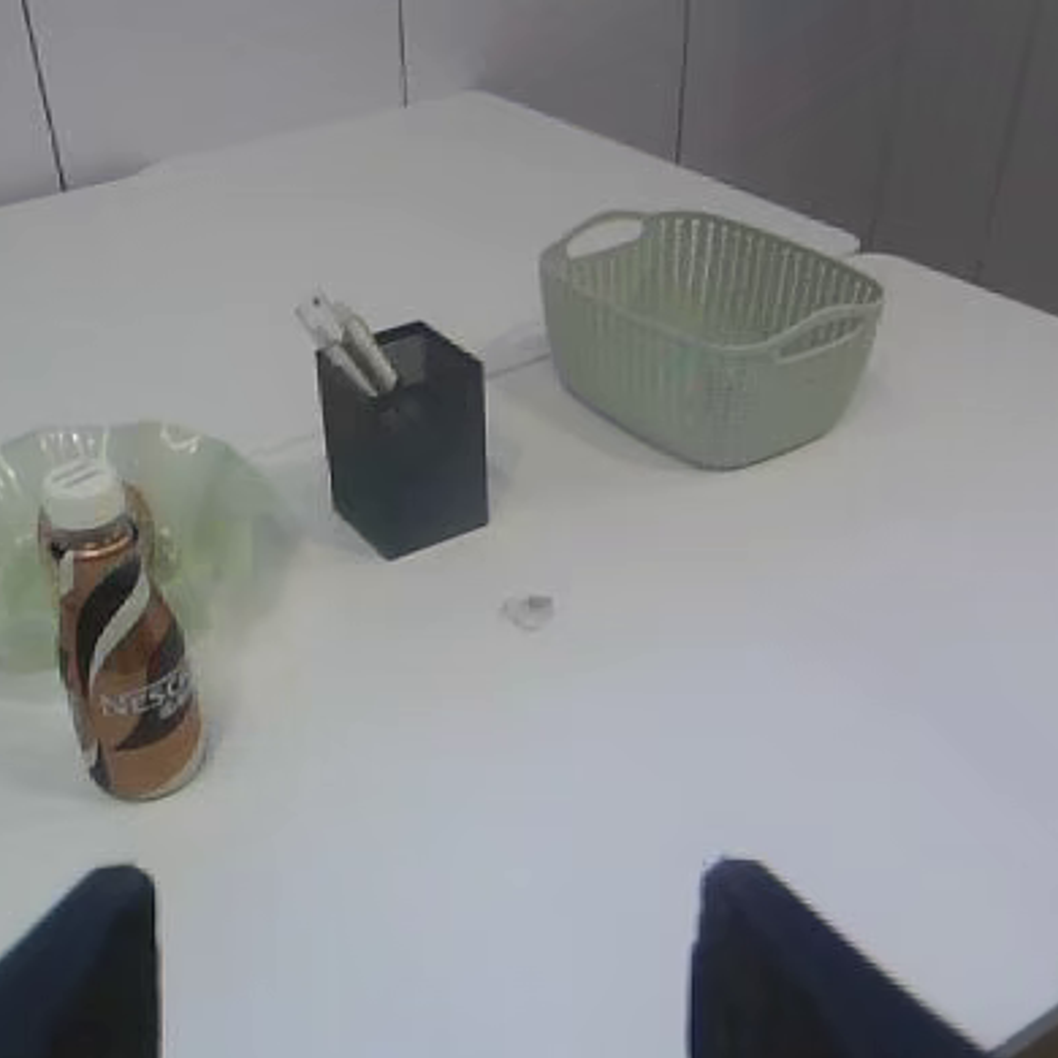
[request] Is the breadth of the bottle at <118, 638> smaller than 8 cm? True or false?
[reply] True
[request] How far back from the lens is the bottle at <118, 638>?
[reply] 57.6 cm
